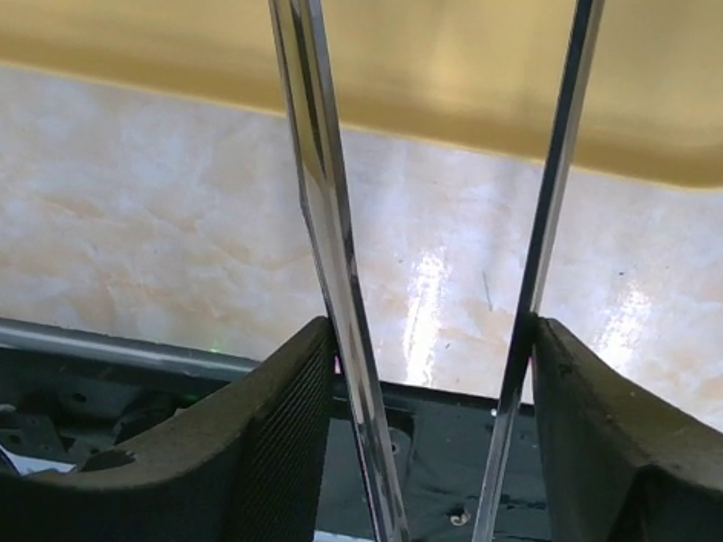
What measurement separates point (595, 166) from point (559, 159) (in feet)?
0.036

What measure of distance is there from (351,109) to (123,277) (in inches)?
5.01

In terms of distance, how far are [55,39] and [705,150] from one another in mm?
202

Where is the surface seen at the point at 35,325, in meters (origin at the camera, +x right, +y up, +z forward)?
(-0.140, -0.023, 0.303)

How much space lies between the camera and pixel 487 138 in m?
0.199

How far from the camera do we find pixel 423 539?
0.348m

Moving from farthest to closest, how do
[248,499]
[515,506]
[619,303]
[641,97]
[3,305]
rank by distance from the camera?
1. [515,506]
2. [3,305]
3. [619,303]
4. [641,97]
5. [248,499]

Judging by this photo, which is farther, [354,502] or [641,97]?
[354,502]

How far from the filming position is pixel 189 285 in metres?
0.272

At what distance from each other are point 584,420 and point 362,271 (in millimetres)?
163

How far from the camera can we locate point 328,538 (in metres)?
0.366

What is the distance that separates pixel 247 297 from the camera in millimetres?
271

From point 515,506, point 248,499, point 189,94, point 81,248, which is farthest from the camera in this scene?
point 515,506

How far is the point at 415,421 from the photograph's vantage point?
0.981 feet

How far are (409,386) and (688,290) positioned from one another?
122 millimetres

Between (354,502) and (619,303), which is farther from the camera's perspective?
(354,502)

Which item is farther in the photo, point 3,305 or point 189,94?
point 3,305

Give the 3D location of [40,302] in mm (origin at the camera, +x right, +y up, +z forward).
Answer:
(-133, -13, 293)

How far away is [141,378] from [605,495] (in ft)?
0.845

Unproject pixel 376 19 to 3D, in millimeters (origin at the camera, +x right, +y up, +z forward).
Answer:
(4, 72, 188)

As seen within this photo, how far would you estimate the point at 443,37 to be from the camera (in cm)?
18.7

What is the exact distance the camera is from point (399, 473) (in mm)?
318

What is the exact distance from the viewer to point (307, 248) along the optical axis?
249mm
